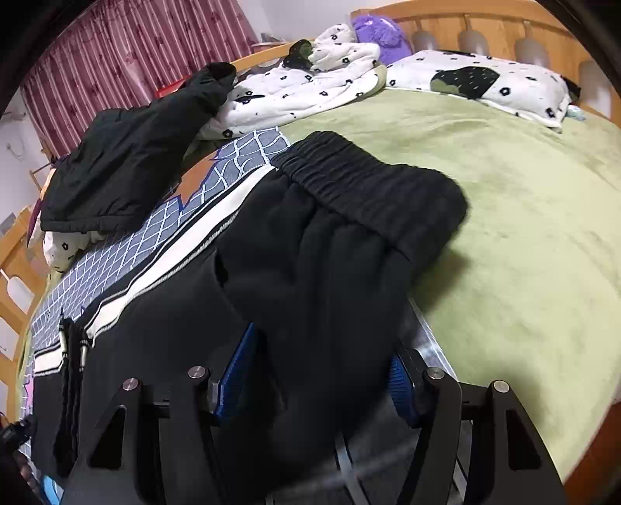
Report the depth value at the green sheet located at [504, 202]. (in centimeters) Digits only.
15.0
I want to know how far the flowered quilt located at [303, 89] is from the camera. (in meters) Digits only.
0.549
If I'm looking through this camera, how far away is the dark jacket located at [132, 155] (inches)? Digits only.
12.6
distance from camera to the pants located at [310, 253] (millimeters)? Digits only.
112
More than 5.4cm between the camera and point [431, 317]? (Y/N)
Y
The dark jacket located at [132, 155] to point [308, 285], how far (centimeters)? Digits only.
45.9
